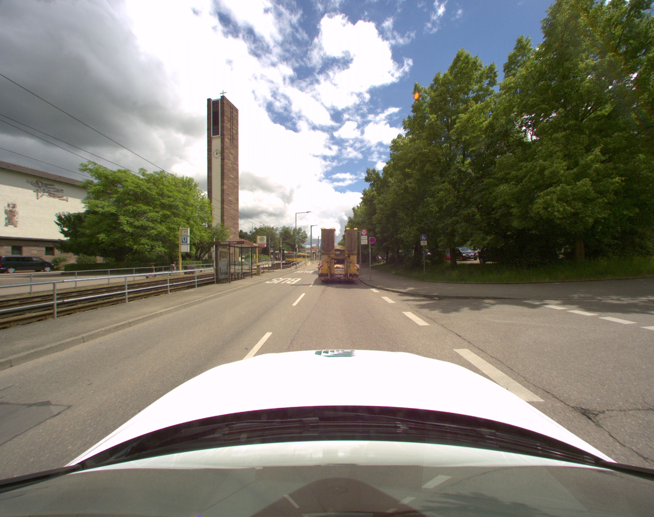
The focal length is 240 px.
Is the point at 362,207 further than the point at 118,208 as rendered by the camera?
Yes

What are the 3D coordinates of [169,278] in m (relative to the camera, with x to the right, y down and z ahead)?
(-13.52, 1.79, 20.47)

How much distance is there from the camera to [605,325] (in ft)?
16.0

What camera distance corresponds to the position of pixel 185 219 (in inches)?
1073

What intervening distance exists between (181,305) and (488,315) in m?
8.74

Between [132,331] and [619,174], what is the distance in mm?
15706

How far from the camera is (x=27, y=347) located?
3926 mm

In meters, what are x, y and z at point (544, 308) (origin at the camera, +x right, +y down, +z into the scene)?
(5.67, 1.34, 6.51)

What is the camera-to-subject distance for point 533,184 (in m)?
9.79

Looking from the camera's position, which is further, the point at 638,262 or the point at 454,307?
the point at 638,262

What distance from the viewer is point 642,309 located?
18.5 ft

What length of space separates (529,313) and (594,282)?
18.0ft

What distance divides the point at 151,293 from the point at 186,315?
5.91 metres

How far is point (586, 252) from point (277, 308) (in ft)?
47.3

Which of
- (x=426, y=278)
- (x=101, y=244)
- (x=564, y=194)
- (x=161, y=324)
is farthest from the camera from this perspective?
(x=101, y=244)

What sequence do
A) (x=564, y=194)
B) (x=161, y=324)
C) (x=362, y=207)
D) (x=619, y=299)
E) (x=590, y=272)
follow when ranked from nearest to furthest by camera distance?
1. (x=161, y=324)
2. (x=619, y=299)
3. (x=564, y=194)
4. (x=590, y=272)
5. (x=362, y=207)

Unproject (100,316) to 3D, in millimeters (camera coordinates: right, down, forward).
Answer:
(-5721, 1452, 6062)

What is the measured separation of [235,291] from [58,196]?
163 feet

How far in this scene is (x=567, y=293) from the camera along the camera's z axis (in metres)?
7.72

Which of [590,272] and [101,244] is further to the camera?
[101,244]

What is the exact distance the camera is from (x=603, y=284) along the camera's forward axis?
8566 millimetres

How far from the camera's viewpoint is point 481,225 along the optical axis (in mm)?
13086

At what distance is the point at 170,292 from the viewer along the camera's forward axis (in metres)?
11.0
